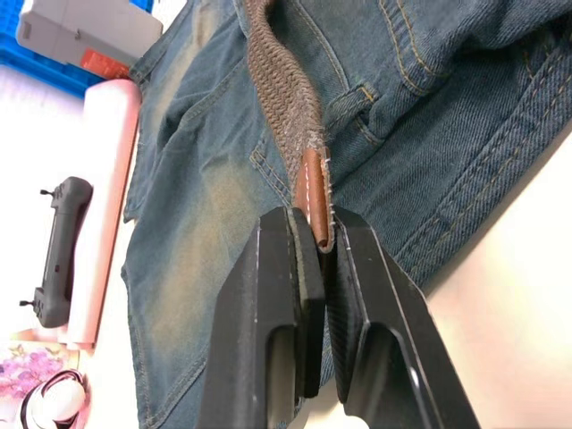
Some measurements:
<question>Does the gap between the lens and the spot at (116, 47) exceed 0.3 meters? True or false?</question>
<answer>true</answer>
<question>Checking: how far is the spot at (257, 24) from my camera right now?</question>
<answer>roughly 0.180 meters</answer>
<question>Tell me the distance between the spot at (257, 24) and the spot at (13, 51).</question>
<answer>roughly 0.512 meters</answer>
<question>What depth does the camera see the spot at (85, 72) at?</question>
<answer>roughly 0.549 meters</answer>
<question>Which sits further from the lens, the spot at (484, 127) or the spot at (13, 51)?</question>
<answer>the spot at (13, 51)</answer>
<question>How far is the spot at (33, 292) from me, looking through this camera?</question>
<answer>roughly 0.508 meters</answer>
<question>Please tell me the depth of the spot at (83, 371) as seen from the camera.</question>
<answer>roughly 0.444 meters</answer>
